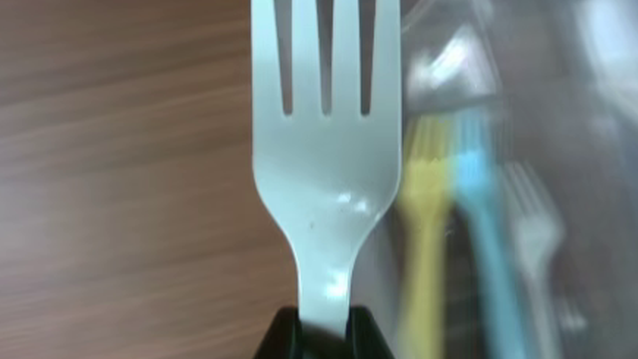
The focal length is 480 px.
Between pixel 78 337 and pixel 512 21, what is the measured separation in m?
0.28

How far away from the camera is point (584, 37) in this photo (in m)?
0.28

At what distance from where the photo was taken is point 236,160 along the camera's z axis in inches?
9.52

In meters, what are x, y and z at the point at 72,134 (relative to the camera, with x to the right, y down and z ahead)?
(-0.118, -0.022, 0.229)

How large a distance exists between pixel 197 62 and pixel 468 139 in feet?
0.50

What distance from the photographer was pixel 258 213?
0.24 meters

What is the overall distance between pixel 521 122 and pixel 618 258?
0.10 m

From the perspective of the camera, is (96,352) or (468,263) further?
(468,263)

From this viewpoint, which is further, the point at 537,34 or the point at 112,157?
the point at 537,34

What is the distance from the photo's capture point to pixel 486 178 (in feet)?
0.87

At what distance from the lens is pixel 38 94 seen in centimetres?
22.6

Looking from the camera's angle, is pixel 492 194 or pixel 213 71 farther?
pixel 492 194

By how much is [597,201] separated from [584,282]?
1.88 inches

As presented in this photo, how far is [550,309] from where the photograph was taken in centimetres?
27.0

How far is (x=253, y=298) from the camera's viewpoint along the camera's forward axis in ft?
0.79

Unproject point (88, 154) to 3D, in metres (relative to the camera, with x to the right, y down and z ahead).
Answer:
(-0.110, -0.012, 0.230)

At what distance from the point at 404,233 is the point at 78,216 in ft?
0.53

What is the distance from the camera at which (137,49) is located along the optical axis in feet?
0.77

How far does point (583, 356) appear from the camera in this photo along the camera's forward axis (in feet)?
0.90

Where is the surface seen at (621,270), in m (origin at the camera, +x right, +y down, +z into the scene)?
(0.179, 0.054, 0.279)

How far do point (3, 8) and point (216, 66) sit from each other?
0.336 ft
